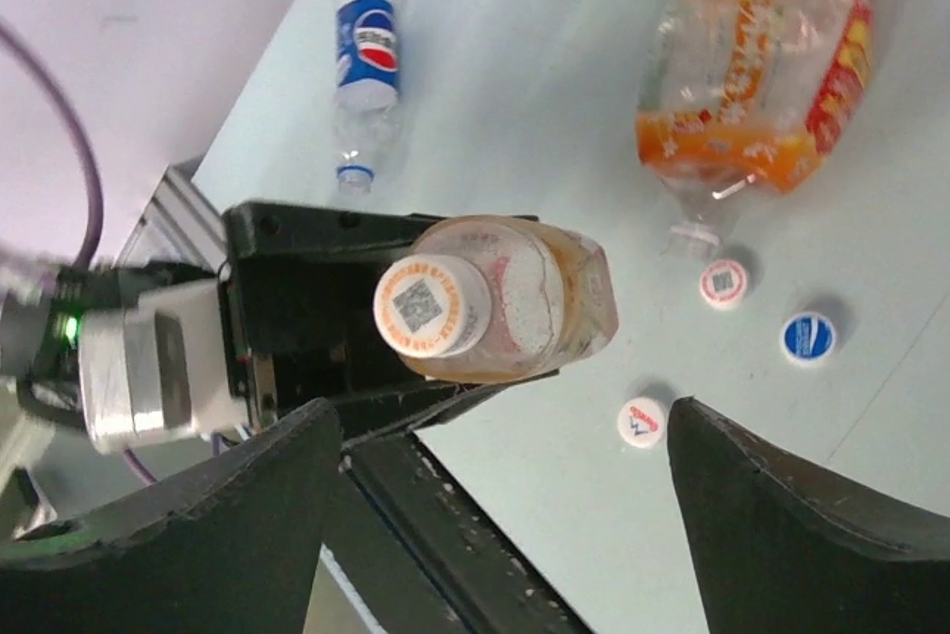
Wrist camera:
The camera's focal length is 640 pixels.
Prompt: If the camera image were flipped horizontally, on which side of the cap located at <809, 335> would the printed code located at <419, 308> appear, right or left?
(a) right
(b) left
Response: (a) right

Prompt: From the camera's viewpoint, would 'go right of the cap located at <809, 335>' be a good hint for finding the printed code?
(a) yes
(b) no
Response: (b) no

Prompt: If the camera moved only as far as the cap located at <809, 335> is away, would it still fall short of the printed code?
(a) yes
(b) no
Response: (b) no

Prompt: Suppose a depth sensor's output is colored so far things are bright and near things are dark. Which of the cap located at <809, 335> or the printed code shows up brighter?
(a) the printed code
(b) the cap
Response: (b) the cap

